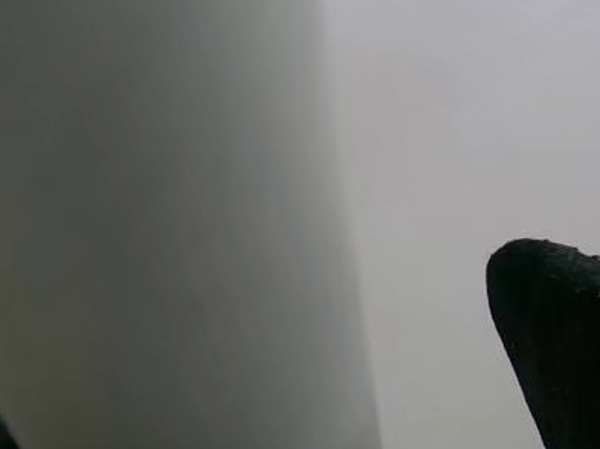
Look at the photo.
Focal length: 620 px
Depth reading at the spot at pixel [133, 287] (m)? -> Approximately 0.056 meters
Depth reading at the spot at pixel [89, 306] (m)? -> Approximately 0.056 meters
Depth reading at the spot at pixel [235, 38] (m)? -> Approximately 0.059 meters
